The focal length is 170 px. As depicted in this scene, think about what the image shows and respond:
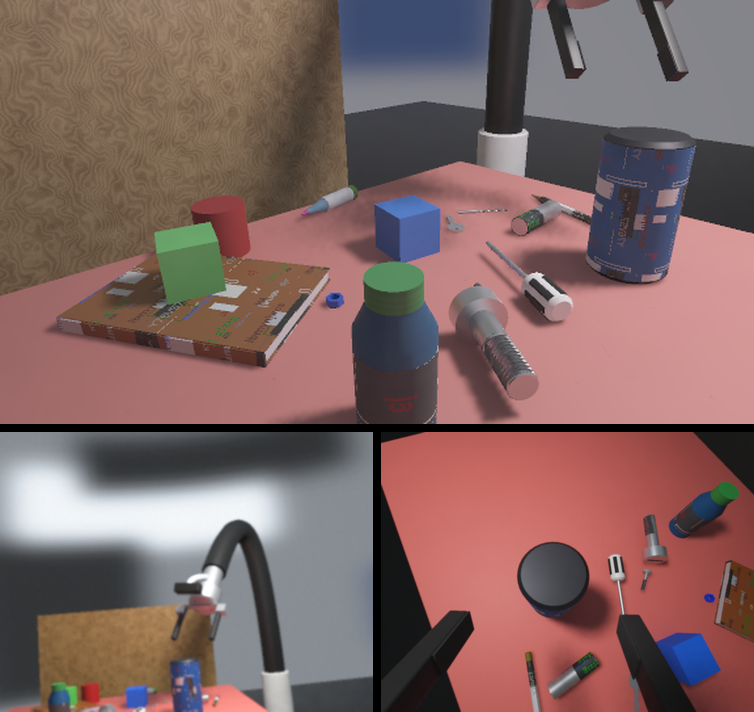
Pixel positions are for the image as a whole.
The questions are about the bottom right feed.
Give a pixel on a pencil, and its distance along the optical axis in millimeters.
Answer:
(532, 682), 227 millimeters

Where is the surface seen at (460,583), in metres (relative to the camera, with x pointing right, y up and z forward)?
(-0.162, -0.017, 0.264)

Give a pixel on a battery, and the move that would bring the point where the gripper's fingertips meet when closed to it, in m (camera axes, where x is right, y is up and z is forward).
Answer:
[572,675], offset (0.019, -0.102, 0.120)

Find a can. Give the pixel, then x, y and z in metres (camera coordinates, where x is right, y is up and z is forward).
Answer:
(553,578), at (-0.013, -0.006, 0.154)

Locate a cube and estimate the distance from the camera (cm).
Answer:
[689, 657], 21.8 cm

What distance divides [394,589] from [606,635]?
1306mm

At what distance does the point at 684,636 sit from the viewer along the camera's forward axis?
243mm

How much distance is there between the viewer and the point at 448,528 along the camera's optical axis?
0.289 metres

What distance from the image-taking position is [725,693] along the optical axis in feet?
0.831

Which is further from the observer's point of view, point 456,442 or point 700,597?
point 456,442

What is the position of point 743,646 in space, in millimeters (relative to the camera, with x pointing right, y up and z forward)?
(280, -118, 277)

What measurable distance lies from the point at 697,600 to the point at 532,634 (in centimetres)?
27.5

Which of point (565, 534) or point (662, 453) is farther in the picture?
point (662, 453)

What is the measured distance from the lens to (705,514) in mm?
265

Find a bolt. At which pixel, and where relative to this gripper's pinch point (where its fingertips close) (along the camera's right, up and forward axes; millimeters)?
(645, 578), offset (140, 19, 182)

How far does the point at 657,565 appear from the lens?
30.6 cm

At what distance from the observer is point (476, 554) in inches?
11.01

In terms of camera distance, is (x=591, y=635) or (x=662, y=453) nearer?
(x=591, y=635)

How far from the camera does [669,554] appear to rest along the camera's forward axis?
12.38 inches

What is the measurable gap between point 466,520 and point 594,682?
321mm

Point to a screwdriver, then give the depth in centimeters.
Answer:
(617, 575), 26.9 centimeters

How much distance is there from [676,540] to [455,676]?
0.411 m

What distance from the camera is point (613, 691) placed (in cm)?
24.0
